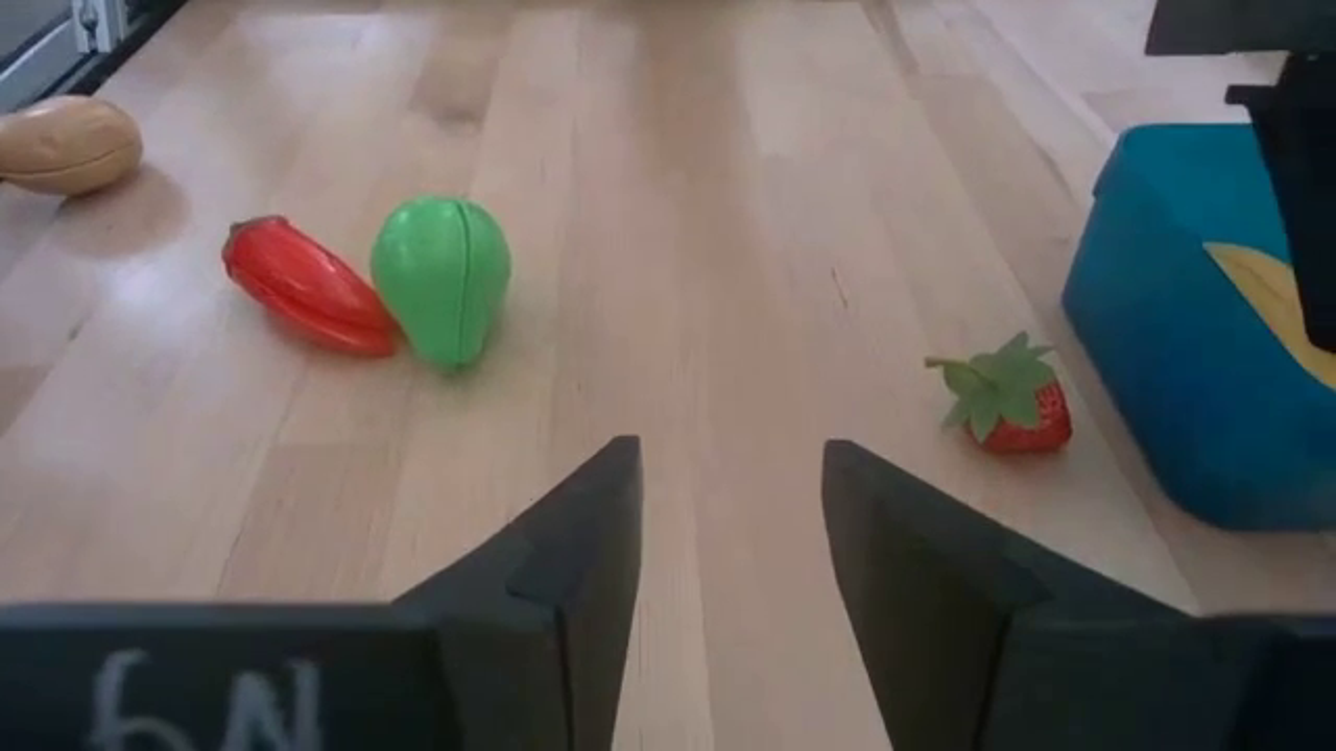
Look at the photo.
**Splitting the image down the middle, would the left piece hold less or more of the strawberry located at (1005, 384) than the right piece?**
less

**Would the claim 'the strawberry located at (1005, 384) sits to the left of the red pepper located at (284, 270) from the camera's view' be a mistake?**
yes

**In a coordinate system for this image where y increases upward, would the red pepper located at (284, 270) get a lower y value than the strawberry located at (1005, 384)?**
no

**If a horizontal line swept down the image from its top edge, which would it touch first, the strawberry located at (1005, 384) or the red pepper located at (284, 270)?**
the red pepper

